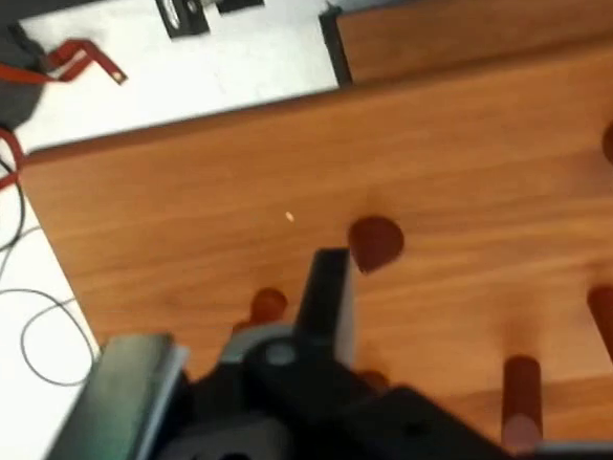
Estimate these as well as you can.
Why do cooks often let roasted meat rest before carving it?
Resting helps the meat keep more of its juices when it is cut.

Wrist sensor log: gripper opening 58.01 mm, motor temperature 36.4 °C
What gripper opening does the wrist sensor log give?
The log gives a gripper opening of 58.01 mm.

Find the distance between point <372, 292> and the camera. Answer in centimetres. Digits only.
55.8

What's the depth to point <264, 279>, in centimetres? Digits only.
57.8

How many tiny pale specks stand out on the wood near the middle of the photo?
There is one tiny pale speck.

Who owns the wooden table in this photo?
Can't tell from the photo.

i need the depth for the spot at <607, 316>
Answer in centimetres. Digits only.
48.3

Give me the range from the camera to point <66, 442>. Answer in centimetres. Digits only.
10.0

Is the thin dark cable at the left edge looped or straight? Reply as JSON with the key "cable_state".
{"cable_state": "looped"}

